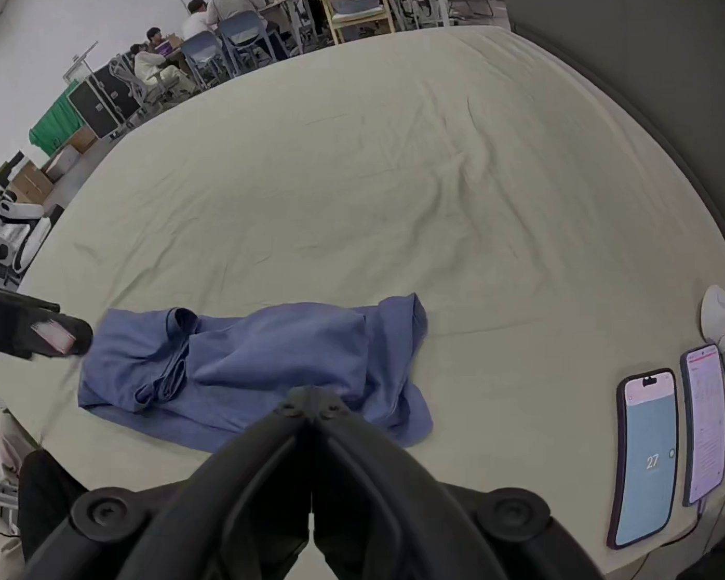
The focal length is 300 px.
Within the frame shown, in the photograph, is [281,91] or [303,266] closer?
[303,266]

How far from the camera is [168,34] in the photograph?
11.252ft

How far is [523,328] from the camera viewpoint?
26.2 cm

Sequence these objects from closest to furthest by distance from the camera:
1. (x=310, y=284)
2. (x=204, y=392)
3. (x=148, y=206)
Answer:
(x=204, y=392)
(x=310, y=284)
(x=148, y=206)

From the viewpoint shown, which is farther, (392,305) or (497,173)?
(497,173)

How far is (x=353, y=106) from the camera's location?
1.816 feet

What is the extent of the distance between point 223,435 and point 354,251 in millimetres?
249

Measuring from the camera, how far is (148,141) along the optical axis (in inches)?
34.69

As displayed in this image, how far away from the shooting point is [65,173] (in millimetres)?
4013

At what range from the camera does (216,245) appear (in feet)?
1.335

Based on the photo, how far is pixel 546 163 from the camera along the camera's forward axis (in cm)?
36.2

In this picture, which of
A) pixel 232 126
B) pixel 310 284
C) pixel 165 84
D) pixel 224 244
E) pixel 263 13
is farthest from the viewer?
pixel 165 84

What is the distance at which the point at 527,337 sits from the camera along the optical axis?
0.257 m

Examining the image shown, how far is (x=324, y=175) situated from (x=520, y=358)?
368mm

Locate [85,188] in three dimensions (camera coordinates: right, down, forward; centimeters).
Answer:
(-121.8, -44.3, 86.4)

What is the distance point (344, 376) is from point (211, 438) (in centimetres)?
16.1

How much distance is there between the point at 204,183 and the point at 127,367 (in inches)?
16.01

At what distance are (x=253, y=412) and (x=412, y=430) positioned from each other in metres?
0.140

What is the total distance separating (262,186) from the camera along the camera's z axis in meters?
0.463

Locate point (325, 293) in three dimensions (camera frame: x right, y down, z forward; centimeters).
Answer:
(-4.0, 0.4, 32.5)

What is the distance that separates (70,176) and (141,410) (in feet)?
23.139

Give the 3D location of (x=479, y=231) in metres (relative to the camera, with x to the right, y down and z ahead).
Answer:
(0.137, -0.065, 0.327)

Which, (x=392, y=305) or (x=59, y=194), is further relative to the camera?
(x=59, y=194)
